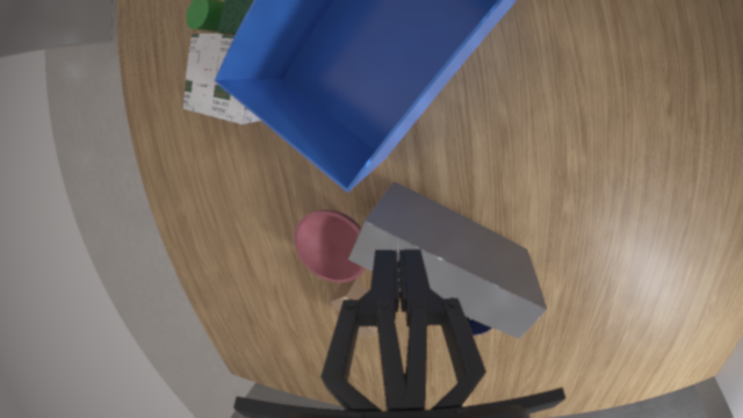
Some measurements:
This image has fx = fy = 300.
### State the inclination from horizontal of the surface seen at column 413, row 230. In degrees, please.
90

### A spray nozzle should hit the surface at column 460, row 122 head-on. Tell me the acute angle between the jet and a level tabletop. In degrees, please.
90

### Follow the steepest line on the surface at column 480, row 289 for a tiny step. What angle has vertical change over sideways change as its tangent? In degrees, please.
0

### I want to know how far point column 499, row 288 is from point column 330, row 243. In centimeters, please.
21

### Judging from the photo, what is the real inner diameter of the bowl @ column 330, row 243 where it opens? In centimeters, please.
8

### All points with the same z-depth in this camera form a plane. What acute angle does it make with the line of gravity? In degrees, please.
63

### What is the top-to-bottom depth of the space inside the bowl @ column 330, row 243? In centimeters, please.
4

